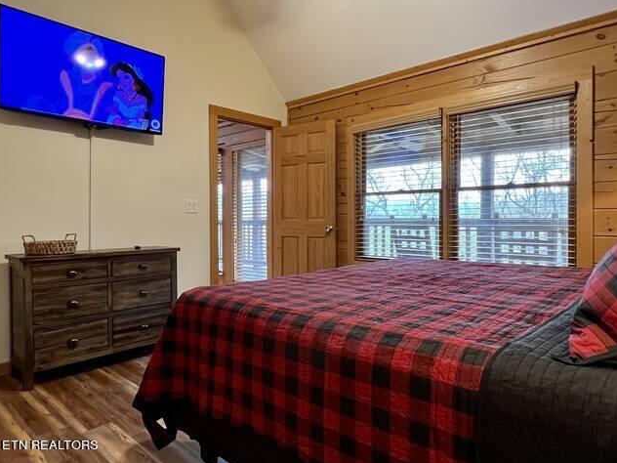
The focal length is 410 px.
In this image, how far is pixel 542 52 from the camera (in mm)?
3066

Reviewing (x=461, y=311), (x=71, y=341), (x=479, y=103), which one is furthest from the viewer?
(x=479, y=103)

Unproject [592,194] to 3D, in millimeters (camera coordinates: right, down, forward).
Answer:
(1957, -253, 2830)

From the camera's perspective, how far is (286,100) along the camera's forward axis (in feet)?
15.3

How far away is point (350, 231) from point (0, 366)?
2.98 meters

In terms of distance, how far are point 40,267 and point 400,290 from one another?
2149mm

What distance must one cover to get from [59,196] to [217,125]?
62.3 inches

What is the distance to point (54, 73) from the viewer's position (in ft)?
9.00

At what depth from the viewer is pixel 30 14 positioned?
104 inches

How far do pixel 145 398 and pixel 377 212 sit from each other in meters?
2.89

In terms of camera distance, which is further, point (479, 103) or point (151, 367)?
point (479, 103)

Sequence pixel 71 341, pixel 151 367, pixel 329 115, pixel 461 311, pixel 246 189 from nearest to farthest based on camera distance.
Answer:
pixel 461 311 < pixel 151 367 < pixel 71 341 < pixel 329 115 < pixel 246 189

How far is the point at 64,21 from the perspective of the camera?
2.96 meters

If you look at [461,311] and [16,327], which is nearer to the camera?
[461,311]

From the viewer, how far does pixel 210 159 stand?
3900 millimetres

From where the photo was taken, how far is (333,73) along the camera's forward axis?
4.17 metres

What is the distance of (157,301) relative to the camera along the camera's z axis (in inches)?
120

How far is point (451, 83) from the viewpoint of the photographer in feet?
11.5

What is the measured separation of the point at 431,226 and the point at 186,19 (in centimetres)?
289

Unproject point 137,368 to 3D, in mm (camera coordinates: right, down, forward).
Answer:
(-1165, 932, 2787)

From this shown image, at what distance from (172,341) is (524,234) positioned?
2.69 m

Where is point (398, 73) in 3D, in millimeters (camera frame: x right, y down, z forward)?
(840, -1467, 3814)

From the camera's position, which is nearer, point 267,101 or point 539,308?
point 539,308
